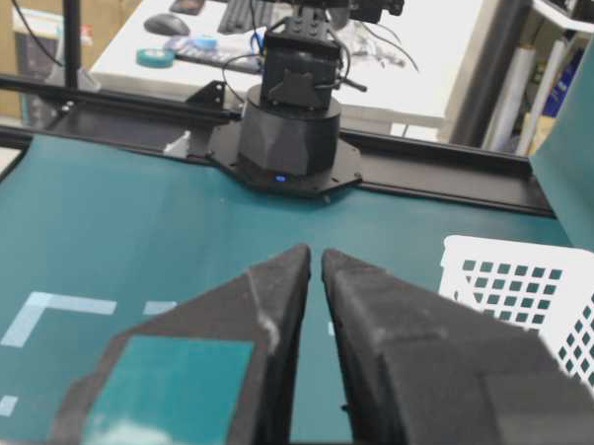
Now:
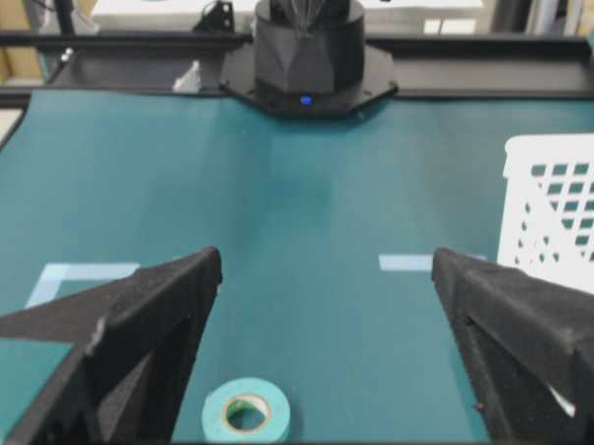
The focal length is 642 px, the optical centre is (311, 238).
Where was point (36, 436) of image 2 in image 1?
on the gripper
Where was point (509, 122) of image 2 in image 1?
[454, 223]
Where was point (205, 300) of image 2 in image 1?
on the gripper
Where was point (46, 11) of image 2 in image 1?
[54, 64]
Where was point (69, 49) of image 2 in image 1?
[70, 102]
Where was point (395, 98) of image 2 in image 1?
[358, 188]
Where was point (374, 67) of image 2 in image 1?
[343, 158]
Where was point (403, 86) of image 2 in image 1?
[366, 178]
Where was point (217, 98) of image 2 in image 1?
[202, 165]
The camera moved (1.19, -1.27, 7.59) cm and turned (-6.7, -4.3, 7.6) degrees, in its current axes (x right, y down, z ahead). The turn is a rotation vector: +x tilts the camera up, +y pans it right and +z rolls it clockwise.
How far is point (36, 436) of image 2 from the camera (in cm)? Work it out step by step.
In image 1: it moves with the camera, so can't triangulate
Depth by eye ≈ 7.8 cm
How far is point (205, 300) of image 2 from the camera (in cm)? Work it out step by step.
In image 1: it moves with the camera, so can't triangulate
Depth by eye ≈ 14.4 cm
